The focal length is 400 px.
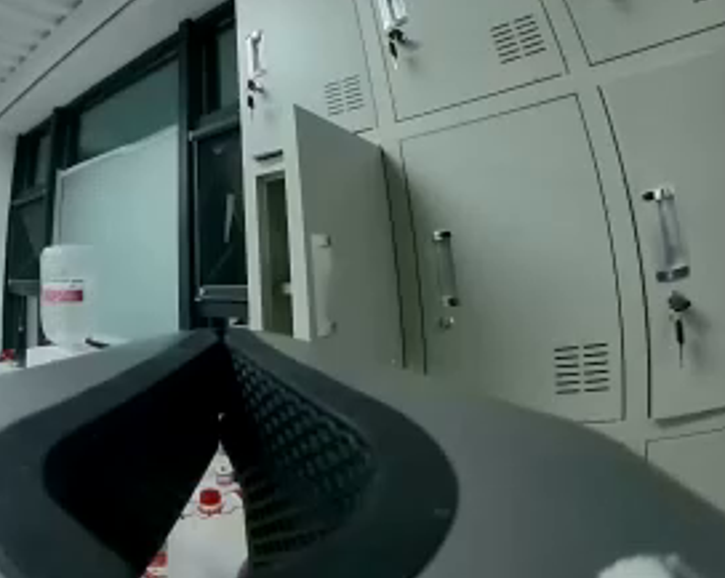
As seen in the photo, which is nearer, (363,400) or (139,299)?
(363,400)

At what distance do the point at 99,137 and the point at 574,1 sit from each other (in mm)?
2972

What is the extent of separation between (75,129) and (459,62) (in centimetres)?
324.6

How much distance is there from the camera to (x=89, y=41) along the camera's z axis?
1.714 m

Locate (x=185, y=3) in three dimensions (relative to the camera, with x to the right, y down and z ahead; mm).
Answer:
(-871, -1473, 1597)

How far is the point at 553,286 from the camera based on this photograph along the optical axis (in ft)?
1.796

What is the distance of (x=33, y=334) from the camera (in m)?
2.783

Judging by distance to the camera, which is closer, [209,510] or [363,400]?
[363,400]

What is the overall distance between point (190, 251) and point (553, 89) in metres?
1.640

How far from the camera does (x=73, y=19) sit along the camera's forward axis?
5.534 feet

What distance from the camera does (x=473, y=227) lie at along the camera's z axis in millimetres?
582

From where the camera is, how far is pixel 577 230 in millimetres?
527

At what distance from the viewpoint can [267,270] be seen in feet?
2.485

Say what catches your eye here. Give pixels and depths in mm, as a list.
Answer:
- open door [339, 246]: 481 mm

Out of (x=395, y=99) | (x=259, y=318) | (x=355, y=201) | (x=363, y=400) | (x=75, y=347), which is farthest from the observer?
(x=75, y=347)

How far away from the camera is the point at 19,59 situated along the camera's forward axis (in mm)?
1993

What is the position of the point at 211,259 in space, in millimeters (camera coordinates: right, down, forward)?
(-712, -117, 1870)

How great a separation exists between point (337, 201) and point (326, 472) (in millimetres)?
422
